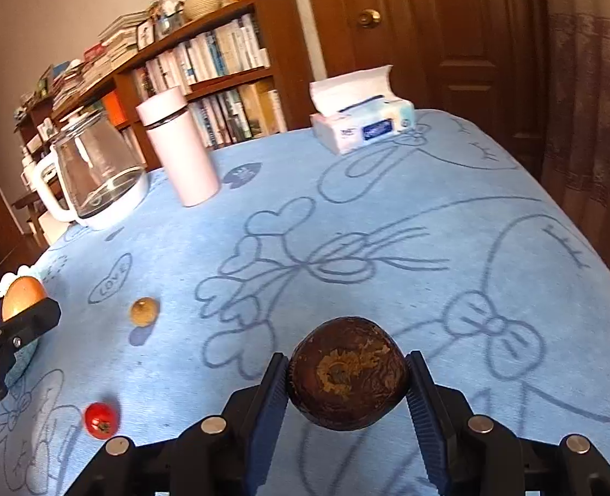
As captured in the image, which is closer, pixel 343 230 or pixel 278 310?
pixel 278 310

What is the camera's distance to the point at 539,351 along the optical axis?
156 millimetres

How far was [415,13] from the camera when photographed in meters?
0.864

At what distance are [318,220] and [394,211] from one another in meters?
0.074

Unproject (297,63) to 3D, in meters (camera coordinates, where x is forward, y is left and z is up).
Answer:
(1.060, 0.043, 0.652)

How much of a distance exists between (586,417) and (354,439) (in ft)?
0.427

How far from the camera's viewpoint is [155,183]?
1.889 feet

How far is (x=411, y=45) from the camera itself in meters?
0.939

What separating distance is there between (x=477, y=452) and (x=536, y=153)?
4.037 ft

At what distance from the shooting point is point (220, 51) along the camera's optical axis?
105.3 cm

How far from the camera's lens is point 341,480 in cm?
13.9

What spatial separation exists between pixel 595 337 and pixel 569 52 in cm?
78.5

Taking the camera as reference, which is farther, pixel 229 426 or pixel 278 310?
pixel 278 310

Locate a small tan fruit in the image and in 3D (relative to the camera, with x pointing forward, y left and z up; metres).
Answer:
(144, 311), at (0.270, 0.144, -0.053)

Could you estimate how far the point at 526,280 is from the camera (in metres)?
0.200

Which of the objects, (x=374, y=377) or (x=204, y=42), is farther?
(x=204, y=42)

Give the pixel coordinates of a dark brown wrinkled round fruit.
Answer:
(348,382)

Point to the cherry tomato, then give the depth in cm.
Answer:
(101, 419), 18.4 cm

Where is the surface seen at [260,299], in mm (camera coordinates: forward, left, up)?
(262, 36, -40)

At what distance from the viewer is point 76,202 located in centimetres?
47.9
